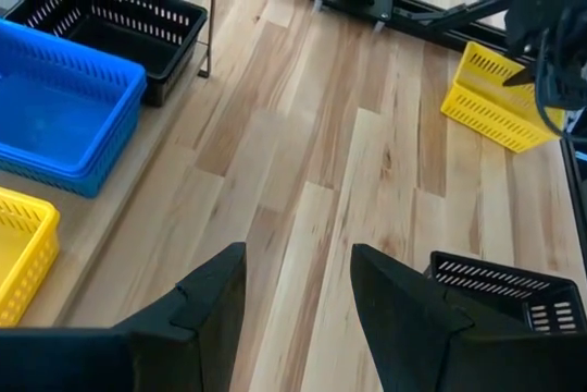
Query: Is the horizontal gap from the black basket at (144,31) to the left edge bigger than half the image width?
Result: no
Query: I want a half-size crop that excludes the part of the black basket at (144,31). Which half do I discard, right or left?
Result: left
